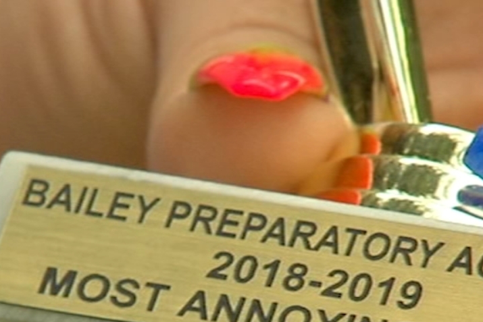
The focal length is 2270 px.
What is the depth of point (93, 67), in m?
0.276
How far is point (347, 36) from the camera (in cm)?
22.2
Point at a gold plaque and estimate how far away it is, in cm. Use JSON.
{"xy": [315, 281], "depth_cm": 18.9}
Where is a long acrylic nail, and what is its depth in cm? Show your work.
Location: (262, 75)
Opposite edges: (196, 71), (325, 80)
Apparent size = sqrt((325 - 196)^2 + (80 - 71)^2) = 129 px
True size: about 1.2 cm
Depth = focal length * true size / apparent size = 2270 * 1.2 / 129 = 21.1 cm
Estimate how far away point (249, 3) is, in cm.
22.6
